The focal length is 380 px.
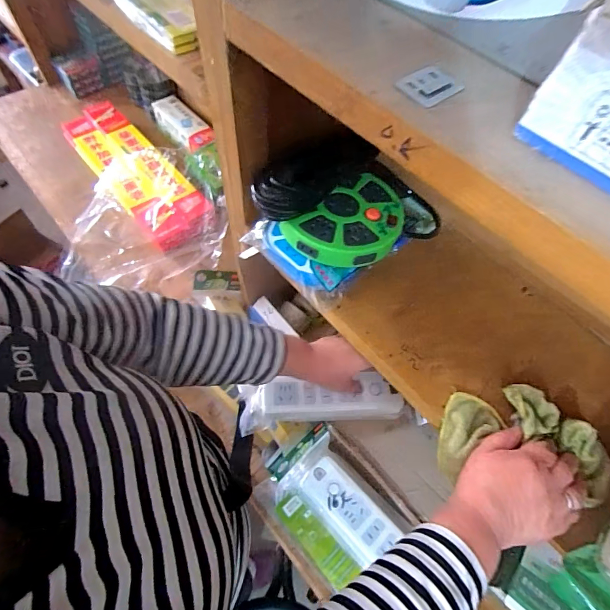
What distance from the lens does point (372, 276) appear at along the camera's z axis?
0.517 metres

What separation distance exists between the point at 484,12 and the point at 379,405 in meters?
0.448

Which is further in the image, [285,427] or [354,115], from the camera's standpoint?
[285,427]

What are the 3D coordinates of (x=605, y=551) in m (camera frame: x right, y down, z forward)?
(0.256, 0.210, 0.323)

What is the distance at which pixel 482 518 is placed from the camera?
334 mm

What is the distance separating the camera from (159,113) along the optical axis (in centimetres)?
99.5

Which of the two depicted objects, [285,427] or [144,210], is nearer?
[285,427]

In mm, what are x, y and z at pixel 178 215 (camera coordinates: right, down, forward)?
(-279, -197, 837)

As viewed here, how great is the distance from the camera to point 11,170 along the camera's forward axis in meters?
1.810

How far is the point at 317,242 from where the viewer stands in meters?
0.456

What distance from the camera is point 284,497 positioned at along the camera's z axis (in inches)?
23.31

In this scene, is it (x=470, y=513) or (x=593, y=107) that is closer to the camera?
(x=593, y=107)

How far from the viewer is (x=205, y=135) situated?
0.946 metres

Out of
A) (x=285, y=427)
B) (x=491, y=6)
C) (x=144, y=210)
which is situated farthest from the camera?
(x=144, y=210)

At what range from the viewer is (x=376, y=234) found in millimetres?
473

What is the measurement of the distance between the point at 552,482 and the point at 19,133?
1356mm

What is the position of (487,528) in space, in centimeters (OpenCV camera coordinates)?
(15.8, 19.4, 32.9)

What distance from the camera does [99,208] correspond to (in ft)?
2.745

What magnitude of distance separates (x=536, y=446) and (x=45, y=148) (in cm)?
123.5

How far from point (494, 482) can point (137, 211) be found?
2.740ft

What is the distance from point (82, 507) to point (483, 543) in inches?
12.19

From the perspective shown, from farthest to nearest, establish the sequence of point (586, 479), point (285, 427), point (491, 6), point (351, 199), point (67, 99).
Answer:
point (67, 99) → point (285, 427) → point (351, 199) → point (586, 479) → point (491, 6)

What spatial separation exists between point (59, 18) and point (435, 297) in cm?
127.8
